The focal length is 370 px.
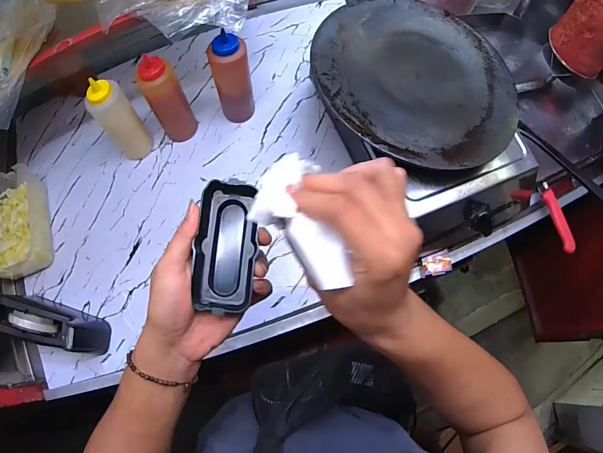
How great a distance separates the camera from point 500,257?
5.250 feet

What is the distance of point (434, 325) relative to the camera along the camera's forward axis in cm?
28.9

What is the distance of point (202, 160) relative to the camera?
2.029ft

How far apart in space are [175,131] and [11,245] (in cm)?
38.9

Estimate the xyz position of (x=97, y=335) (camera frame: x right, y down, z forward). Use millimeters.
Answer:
(-334, 179, 514)

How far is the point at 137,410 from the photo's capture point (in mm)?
281

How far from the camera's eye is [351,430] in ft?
1.13

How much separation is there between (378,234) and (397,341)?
10.8cm

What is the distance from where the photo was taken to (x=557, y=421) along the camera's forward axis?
1.38m

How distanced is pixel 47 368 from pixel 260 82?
673 millimetres

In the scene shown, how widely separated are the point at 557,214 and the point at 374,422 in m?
0.51

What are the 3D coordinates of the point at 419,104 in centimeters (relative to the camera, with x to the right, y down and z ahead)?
(17.4, -17.7, 49.4)

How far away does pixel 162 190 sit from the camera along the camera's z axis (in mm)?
600

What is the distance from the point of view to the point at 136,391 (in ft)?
0.92

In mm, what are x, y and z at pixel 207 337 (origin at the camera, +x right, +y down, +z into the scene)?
(-80, 95, 296)

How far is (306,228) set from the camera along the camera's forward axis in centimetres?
23.0

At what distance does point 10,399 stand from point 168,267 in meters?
0.45

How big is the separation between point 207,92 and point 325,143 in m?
0.25
